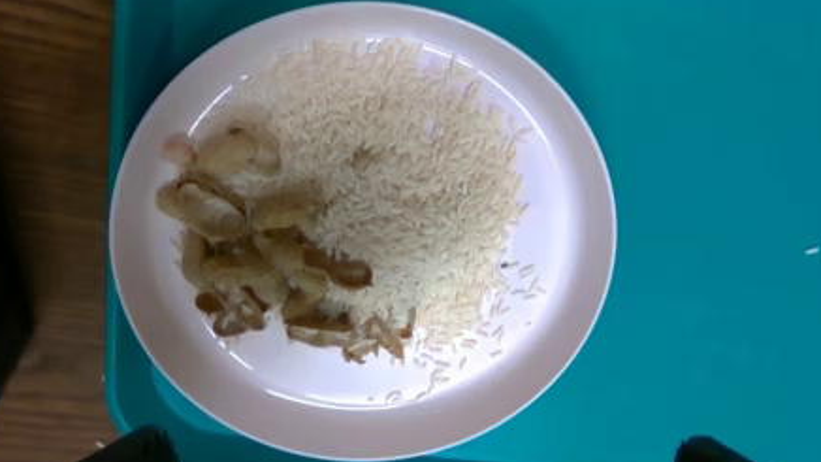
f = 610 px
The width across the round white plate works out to 18.4 cm.
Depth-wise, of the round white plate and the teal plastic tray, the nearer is the teal plastic tray.
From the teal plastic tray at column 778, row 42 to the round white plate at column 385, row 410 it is 21.6 cm.
